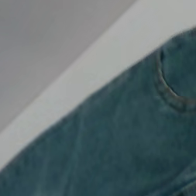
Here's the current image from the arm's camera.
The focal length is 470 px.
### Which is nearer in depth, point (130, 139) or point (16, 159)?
It's point (130, 139).

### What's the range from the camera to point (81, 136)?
Its depth is about 43.3 cm.

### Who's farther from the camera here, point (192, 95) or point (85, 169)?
Point (85, 169) is the more distant one.

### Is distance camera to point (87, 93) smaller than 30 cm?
No

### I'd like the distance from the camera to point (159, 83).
Its depth is about 36.2 cm.

